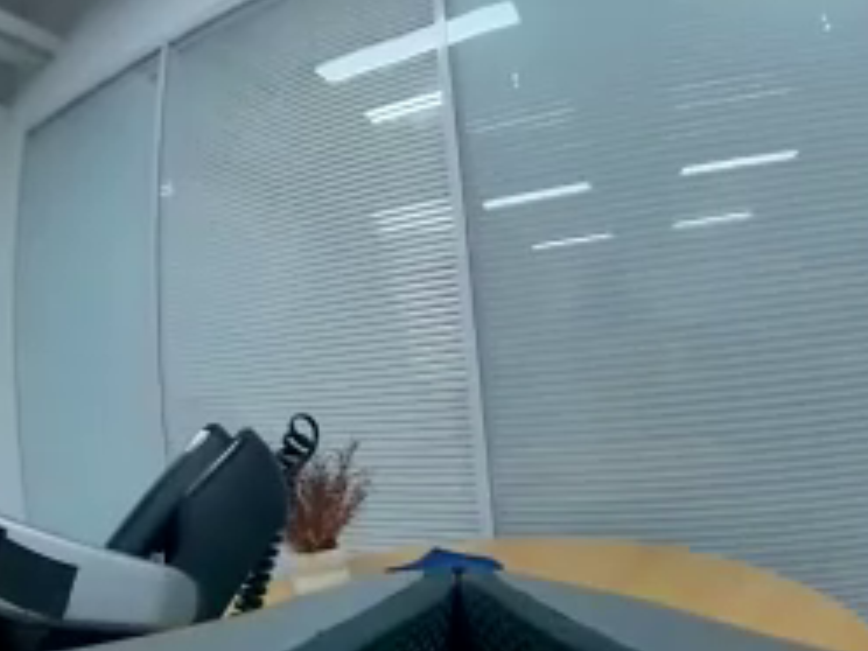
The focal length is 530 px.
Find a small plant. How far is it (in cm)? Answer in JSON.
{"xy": [330, 488], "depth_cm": 77.5}
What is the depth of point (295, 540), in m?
0.76
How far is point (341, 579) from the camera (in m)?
0.78
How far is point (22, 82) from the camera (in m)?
2.00
